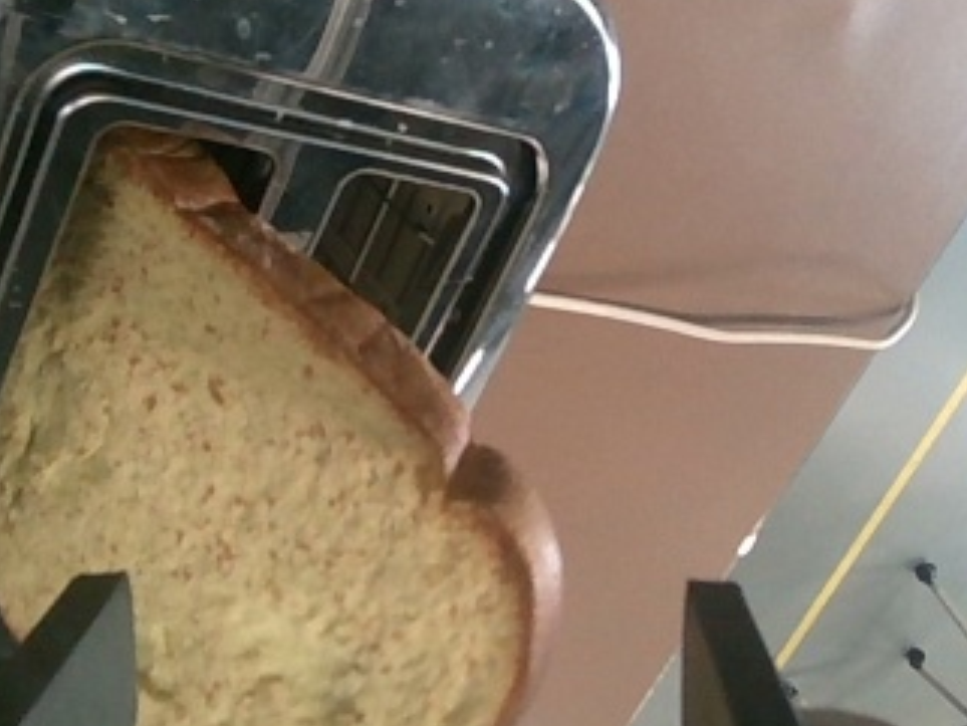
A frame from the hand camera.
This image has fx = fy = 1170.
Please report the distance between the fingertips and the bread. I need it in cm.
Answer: ~2.3 centimeters.
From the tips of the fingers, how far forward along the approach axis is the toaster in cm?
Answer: ~5.9 centimeters.
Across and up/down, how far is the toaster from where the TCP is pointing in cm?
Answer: Left: 2.8 centimeters, up: 8.2 centimeters.
